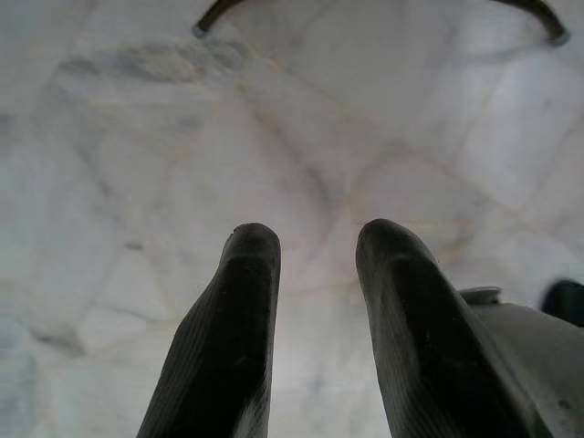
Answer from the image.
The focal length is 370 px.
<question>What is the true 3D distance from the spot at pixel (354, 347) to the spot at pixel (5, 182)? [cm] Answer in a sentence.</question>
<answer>The actual distance between the spot at pixel (354, 347) and the spot at pixel (5, 182) is close to 81.3 cm.</answer>
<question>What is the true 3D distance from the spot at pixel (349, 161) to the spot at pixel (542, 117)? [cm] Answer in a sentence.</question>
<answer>The actual distance between the spot at pixel (349, 161) and the spot at pixel (542, 117) is close to 32.9 cm.</answer>
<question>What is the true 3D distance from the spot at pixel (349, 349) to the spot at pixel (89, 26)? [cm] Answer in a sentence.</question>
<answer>The actual distance between the spot at pixel (349, 349) and the spot at pixel (89, 26) is close to 86.1 cm.</answer>
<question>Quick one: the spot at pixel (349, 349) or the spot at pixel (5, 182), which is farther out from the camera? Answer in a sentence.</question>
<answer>Comparing the spot at pixel (5, 182) with the spot at pixel (349, 349), the object at greater depth is the spot at pixel (5, 182).</answer>
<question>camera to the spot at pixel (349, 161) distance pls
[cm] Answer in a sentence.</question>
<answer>The depth of the spot at pixel (349, 161) is 65.4 cm.</answer>
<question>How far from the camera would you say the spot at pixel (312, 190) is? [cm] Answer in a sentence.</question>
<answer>The distance between the lens and the spot at pixel (312, 190) is 65.9 cm.</answer>
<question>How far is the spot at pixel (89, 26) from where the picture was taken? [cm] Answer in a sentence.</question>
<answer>The depth at the spot at pixel (89, 26) is 80.6 cm.</answer>
